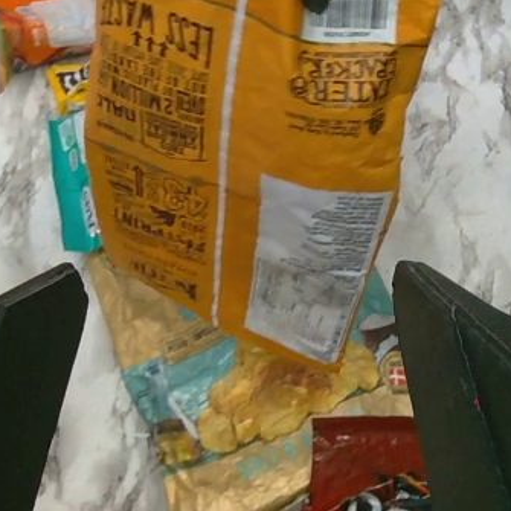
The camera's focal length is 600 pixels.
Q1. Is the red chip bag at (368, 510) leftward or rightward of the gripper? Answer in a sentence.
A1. In the photo, the red chip bag at (368, 510) is found to the right of the gripper.

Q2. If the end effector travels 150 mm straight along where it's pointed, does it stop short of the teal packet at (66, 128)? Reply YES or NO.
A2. YES

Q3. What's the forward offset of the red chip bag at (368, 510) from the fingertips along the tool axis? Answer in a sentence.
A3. Ignoring sideways offset, the red chip bag at (368, 510) is ahead of the fingertips along the gripper's pointing direction by 13 mm.

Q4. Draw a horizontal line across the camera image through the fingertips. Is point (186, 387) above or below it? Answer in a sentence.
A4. In the camera image, point (186, 387) is below the fingertips.

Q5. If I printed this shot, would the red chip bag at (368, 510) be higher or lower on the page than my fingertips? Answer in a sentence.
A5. The red chip bag at (368, 510) is lower in the shot.

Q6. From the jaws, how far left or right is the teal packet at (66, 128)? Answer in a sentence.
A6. The lateral move that lines the hand up with the teal packet at (66, 128) is 163 mm left.

